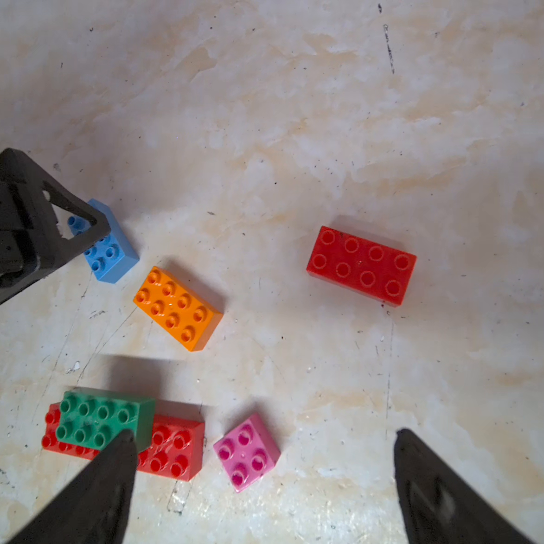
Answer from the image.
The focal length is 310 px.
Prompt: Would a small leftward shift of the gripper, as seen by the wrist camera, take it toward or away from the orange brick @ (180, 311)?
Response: toward

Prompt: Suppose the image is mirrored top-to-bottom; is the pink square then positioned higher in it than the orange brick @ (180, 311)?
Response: yes

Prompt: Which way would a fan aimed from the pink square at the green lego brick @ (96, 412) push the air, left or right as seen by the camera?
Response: left

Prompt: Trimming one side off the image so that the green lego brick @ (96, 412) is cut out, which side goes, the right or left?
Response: left

